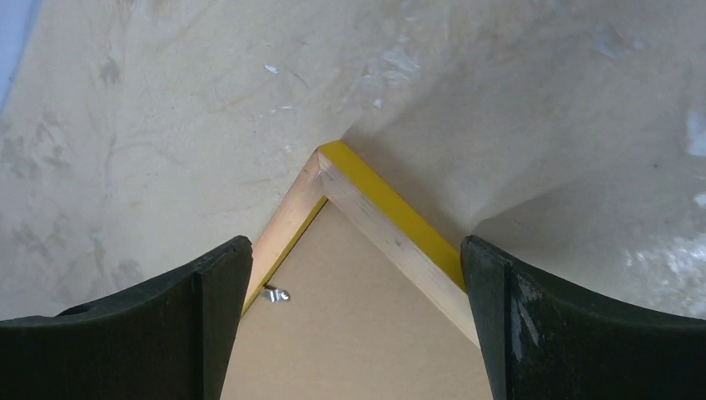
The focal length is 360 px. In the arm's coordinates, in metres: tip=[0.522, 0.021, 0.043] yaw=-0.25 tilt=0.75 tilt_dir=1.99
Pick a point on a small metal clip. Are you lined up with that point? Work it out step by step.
Small metal clip: at (275, 295)
Spot straight below the gripper: (369, 233)
Offset right in the picture ≈ -0.072 m
Offset up in the picture ≈ -0.062 m
Picture right, in the arm's axes = (cos(yaw), sin(yaw)) = (cos(-0.25), sin(-0.25)) = (0.969, -0.247)
Picture up, in the arm's axes = (-sin(yaw), cos(yaw)) = (0.247, 0.969)
Move = offset right × picture right + offset up × picture up = -0.072 × (0.969, -0.247) + (-0.062) × (0.247, 0.969) = (-0.085, -0.042) m
Target = tip + move = (0.522, 0.021) + (-0.085, -0.042) = (0.437, -0.021) m
Length of the move = √((-0.085)² + (-0.042)²) = 0.095 m
Lined up (within 0.02 m)? 0.095 ≥ 0.02, so no
